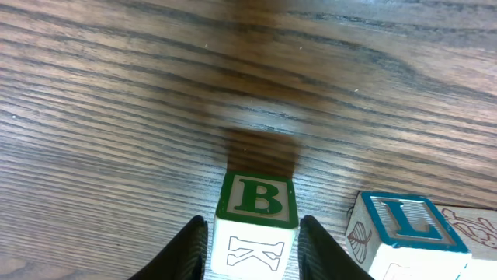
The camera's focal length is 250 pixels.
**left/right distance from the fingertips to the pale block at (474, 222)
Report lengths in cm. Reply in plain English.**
In the left-right direction, the pale block at (474, 222) is displaced from the claw by 9.3 cm right.

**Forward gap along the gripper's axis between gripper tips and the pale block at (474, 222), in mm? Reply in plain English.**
Ignoring sideways offset, the pale block at (474, 222) is ahead of the fingertips along the tool axis by 7 mm.

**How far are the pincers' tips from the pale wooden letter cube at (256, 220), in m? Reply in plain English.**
The distance separating the pale wooden letter cube at (256, 220) from the fingertips is 0.014 m.

